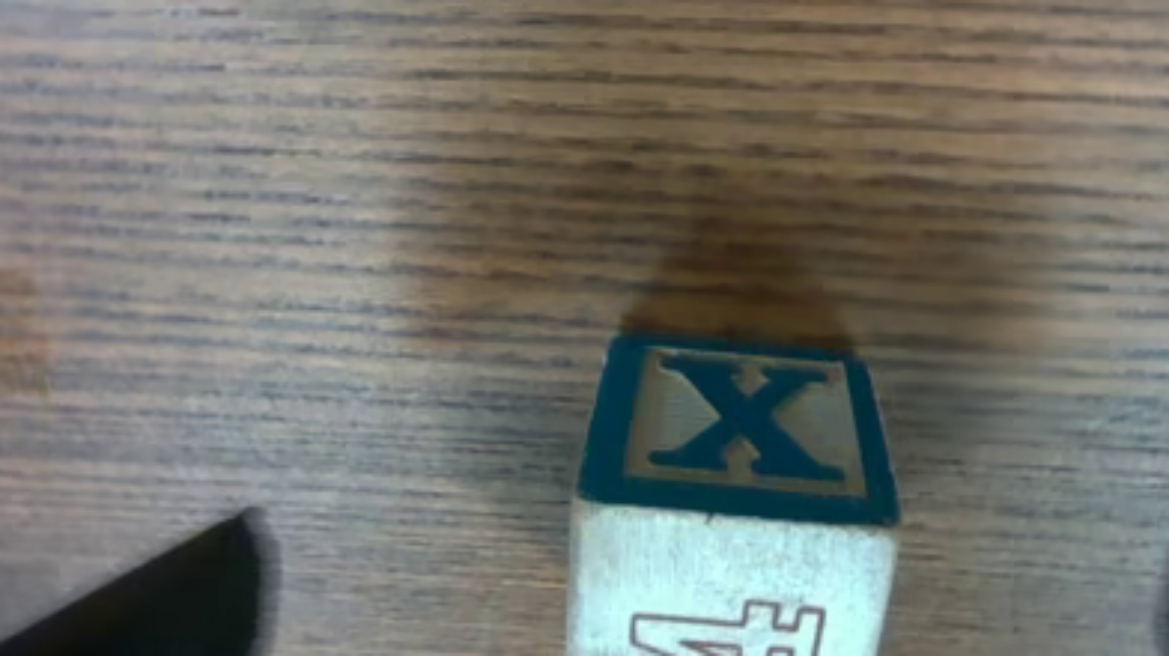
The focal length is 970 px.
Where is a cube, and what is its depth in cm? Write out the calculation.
Location: (738, 499)
Endpoints: (574, 532), (892, 561)
Size in pixels = sqrt((892 - 574)**2 + (561 - 532)**2) = 319 px
Actual size ~ 2.8 cm
Depth = focal length * actual size / size in pixels = 970 * 2.8 / 319 = 8.5 cm
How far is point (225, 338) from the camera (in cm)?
11.4
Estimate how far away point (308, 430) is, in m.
0.12
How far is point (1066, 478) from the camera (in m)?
0.12
